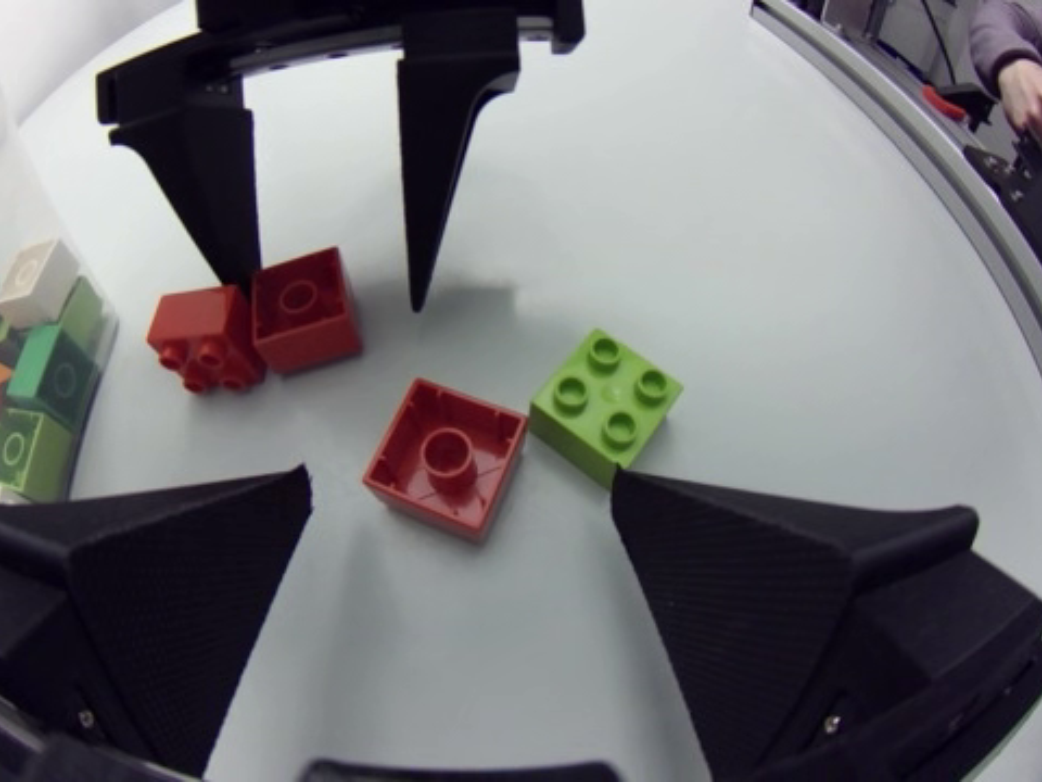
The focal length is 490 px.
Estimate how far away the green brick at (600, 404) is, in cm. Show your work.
True span ≈ 3.1 cm
Edge pixels: (556, 371), (648, 440)
Apparent span = √((648 − 556)² + (440 − 371)²) = 115 px
Depth = focal length × true span ÷ apparent span = 490 × 3.1 ÷ 115 = 13.2 cm
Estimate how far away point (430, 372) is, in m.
0.16
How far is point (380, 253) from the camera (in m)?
0.19
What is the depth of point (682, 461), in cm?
13.4
